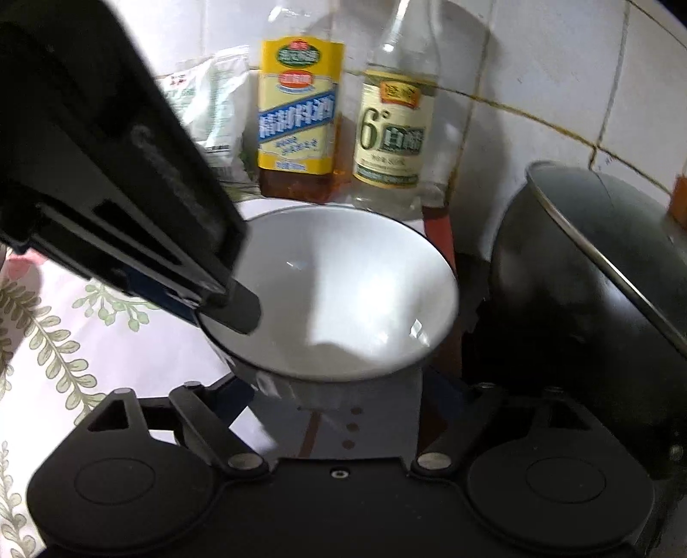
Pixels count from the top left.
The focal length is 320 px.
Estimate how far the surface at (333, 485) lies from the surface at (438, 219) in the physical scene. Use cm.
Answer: about 30.0 centimetres
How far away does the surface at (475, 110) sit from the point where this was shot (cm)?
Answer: about 26.1 centimetres
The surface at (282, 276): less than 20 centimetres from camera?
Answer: yes
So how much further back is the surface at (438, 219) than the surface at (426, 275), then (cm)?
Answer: about 16.1 centimetres
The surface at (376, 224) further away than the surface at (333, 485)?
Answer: yes
